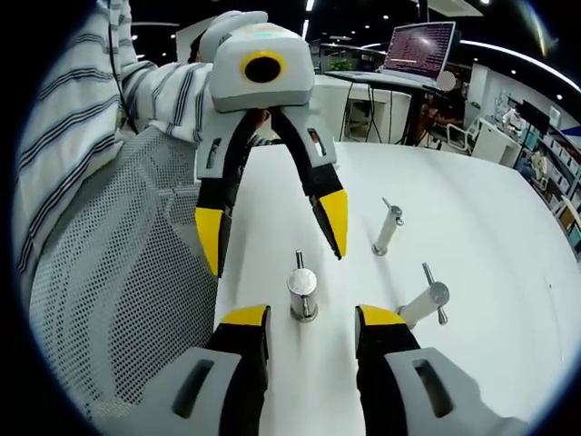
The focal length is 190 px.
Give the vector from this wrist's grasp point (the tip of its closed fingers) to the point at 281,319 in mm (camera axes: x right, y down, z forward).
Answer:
(-23, 26, 34)

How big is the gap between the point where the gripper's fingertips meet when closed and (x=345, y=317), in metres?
0.054

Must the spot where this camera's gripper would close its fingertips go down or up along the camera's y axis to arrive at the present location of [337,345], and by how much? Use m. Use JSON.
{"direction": "down", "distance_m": 0.044}

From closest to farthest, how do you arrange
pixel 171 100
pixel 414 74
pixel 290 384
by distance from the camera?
pixel 290 384 → pixel 171 100 → pixel 414 74

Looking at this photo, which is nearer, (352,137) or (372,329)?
(372,329)

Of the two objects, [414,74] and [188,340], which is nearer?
[188,340]

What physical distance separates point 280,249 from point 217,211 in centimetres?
10.8

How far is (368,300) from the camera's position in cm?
16.9

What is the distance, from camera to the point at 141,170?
0.523ft

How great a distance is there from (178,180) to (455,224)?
16.06 inches

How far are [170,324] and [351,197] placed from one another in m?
0.287

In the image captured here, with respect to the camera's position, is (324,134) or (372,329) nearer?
(372,329)

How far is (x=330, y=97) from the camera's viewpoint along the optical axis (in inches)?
61.68

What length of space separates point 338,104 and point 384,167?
1673 millimetres

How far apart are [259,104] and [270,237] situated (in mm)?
149

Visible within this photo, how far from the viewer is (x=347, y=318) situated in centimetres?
15.8

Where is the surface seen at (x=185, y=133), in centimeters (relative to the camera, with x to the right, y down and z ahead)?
(-15.7, -12.1, 20.3)

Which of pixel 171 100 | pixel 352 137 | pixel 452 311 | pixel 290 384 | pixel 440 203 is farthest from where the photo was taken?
pixel 352 137

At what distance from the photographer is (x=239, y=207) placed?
0.264 m

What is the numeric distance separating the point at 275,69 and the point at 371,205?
21.7cm

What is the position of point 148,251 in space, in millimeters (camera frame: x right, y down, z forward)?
(-165, 30, 156)

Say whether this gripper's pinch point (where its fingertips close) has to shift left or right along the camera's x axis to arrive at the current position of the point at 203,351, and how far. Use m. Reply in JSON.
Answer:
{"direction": "left", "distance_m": 0.043}

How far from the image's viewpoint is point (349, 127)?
7.658ft

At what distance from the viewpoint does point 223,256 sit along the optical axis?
0.407 ft

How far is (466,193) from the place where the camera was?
292 millimetres

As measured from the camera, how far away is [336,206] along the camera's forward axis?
13.2cm

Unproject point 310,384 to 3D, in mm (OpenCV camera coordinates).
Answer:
(7, 132, 116)
